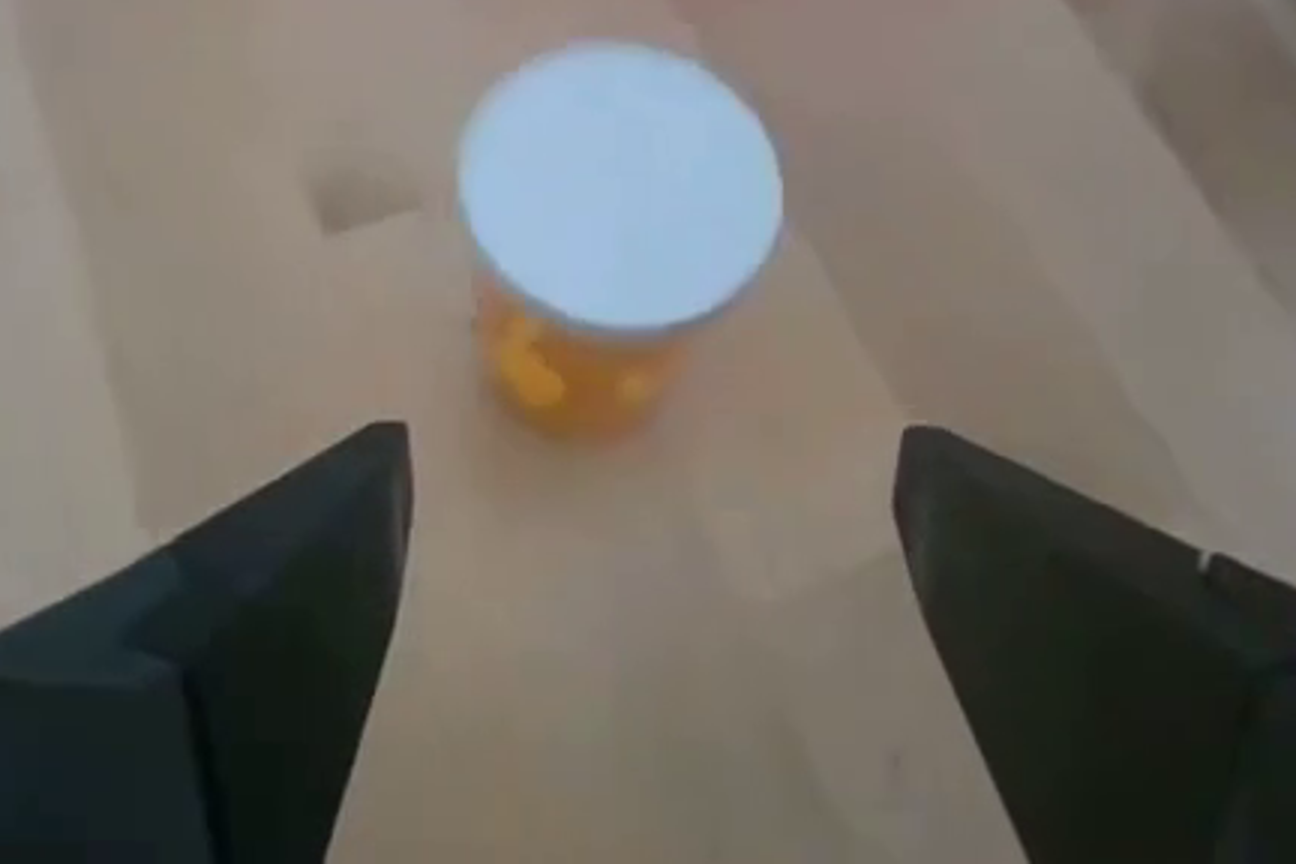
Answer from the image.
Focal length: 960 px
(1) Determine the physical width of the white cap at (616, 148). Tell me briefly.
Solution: Edge to edge, the white cap at (616, 148) spans 4.5 cm.
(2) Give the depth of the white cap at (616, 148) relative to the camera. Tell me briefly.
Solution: Relative to the camera, the white cap at (616, 148) sits at a depth of 13.7 cm.
